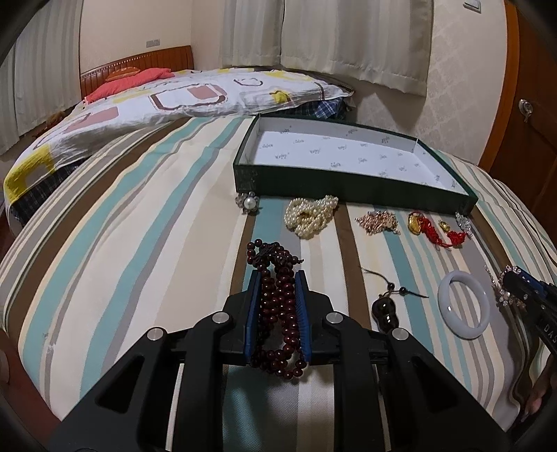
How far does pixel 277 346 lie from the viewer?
0.103m

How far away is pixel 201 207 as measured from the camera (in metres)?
0.202

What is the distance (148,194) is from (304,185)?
6.94 inches

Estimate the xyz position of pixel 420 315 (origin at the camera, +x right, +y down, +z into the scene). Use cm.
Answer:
(10.8, 6.9, 12.7)

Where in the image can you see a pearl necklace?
(312, 216)

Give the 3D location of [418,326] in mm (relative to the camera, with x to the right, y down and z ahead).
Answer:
(102, 75, 120)

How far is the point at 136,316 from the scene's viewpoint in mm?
114

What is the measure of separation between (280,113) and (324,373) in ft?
2.716

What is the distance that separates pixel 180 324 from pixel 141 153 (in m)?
0.319

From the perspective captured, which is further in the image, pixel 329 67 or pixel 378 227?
pixel 329 67

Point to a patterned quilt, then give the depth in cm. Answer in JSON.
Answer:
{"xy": [139, 104], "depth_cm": 49.1}

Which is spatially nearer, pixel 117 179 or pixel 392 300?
pixel 392 300

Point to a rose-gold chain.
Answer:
[378, 223]

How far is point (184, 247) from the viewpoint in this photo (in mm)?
164

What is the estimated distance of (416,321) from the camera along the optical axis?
123 millimetres

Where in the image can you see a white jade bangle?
(465, 304)

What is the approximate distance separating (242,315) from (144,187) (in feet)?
0.744

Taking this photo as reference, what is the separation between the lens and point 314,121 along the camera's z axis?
13.89 inches

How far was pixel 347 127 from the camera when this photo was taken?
355 mm

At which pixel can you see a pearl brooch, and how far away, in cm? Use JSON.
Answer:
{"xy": [248, 202], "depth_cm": 19.4}

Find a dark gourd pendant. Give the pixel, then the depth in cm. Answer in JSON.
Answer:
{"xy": [385, 309], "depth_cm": 12.1}

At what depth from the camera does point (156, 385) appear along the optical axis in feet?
0.132
